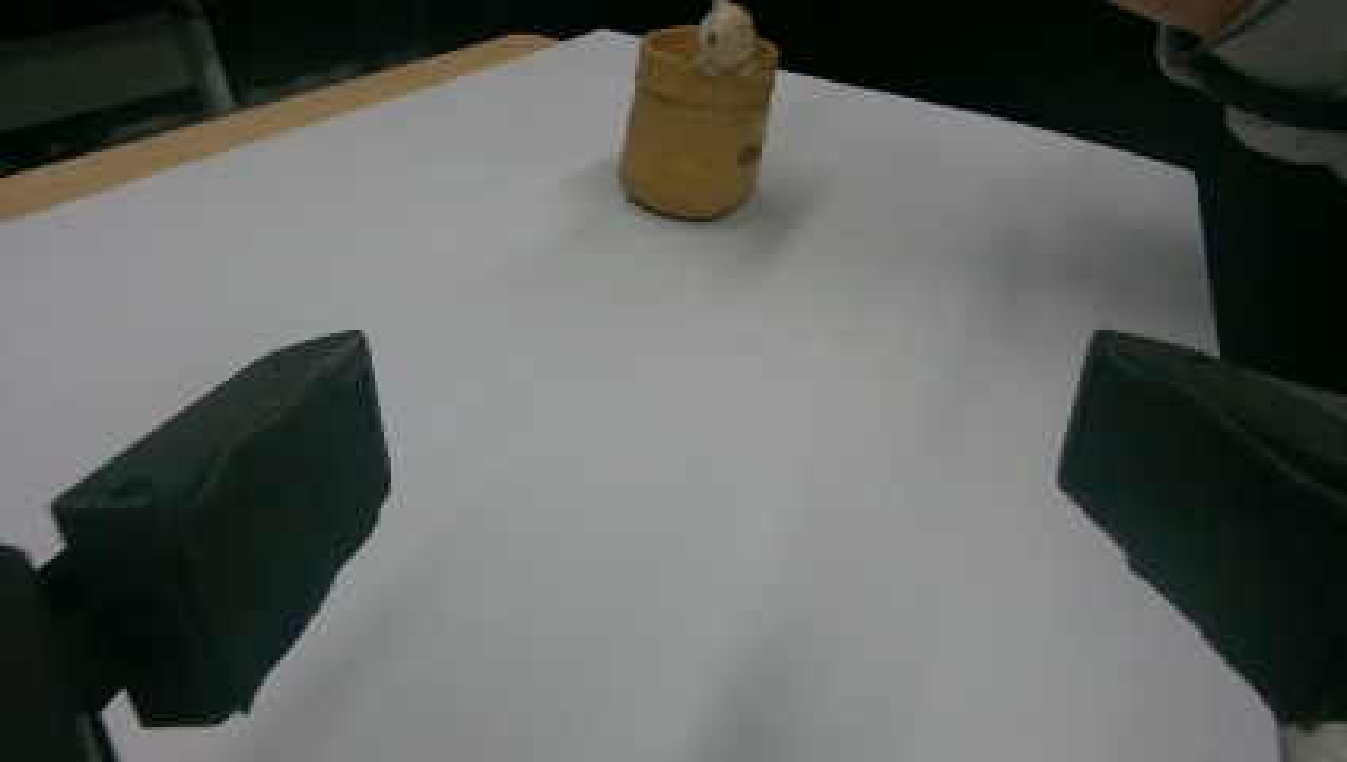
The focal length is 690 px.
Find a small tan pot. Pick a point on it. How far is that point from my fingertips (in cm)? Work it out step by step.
Where the fingertips would meet: at (735, 393), depth ≈ 11.2 cm
Small tan pot: at (700, 112), depth ≈ 33.3 cm
Forward = object depth − fingertip depth = 33.3 − 11.2 = 22.1 cm
Right of the fingertips ≈ 0.3 cm
Down from the fingertips ≈ -13.2 cm
Total distance = √(forward² + right² + down²) = √(22.1² + 0.3² + (-13.2)²) = 25.7 cm
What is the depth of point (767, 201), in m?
0.40
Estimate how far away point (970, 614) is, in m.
0.20
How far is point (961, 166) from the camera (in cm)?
46.8
